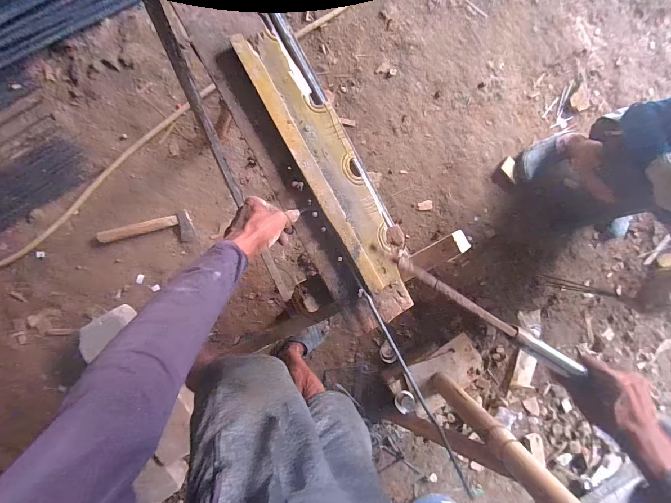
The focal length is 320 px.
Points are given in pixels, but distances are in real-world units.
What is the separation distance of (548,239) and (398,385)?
0.923 metres

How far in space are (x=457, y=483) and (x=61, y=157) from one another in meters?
2.230

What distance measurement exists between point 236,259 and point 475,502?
1.800 meters

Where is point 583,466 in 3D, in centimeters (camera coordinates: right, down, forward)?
(116.2, 100.6, 149.0)

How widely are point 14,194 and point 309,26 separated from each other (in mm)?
1456

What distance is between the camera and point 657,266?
58.41 inches

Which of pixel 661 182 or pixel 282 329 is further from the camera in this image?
pixel 282 329

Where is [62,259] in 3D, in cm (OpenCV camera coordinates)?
(-112.1, 3.4, 130.7)

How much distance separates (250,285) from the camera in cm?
135.2

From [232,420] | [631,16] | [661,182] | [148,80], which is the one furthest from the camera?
[631,16]

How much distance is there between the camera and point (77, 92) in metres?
1.265

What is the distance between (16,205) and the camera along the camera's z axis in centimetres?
140.6

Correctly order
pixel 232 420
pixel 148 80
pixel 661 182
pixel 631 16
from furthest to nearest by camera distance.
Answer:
pixel 631 16 → pixel 148 80 → pixel 661 182 → pixel 232 420

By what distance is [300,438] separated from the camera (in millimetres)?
558

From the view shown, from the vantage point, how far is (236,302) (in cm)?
134.4

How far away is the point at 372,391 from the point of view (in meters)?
1.370

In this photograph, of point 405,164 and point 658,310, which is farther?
point 658,310

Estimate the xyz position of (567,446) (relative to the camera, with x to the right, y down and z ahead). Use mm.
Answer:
(1088, 916, 1494)

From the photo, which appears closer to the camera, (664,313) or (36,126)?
(36,126)

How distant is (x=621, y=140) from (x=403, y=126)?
75.5cm

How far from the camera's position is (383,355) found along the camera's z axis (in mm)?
1333

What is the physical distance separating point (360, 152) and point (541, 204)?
821 millimetres

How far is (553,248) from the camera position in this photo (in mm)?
1427
